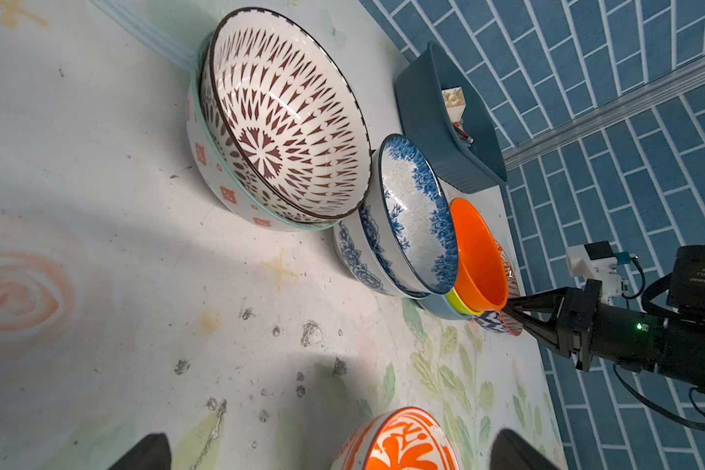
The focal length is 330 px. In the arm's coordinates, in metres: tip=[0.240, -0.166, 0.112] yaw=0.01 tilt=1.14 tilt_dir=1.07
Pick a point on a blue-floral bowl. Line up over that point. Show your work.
Blue-floral bowl: pixel (414, 218)
Spot straight below the gripper: (170, 429)
Error right in the image ≈ 0.174 m
Error up in the image ≈ 0.161 m
Image right, in the arm's axes = (cos(yaw), sin(yaw)) = (cos(0.01), sin(0.01)) = (1.000, 0.010)
Image up, in the arm's axes = (-sin(yaw), cos(yaw)) = (-0.010, 1.000)
Move = error right · image right + error up · image up = 0.174 · (1.000, 0.010) + 0.161 · (-0.010, 1.000) = (0.172, 0.163) m
Target = tip + move = (0.240, -0.166) + (0.172, 0.163) = (0.412, -0.003) m
Distance to move = √(0.172² + 0.163²) = 0.237 m
Lined up already (within 0.02 m)? 0.237 ≥ 0.02, so no
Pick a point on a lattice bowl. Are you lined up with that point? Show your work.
Lattice bowl: pixel (285, 119)
Spot straight below the gripper: (170, 429)
Error right in the image ≈ 0.027 m
Error up in the image ≈ 0.180 m
Image right, in the arm's axes = (cos(yaw), sin(yaw)) = (cos(0.01), sin(0.01)) = (1.000, 0.010)
Image up, in the arm's axes = (-sin(yaw), cos(yaw)) = (-0.010, 1.000)
Move = error right · image right + error up · image up = 0.027 · (1.000, 0.010) + 0.180 · (-0.010, 1.000) = (0.025, 0.180) m
Target = tip + move = (0.240, -0.166) + (0.025, 0.180) = (0.265, 0.014) m
Distance to move = √(0.025² + 0.180²) = 0.182 m
Lined up (within 0.02 m)? 0.182 ≥ 0.02, so no
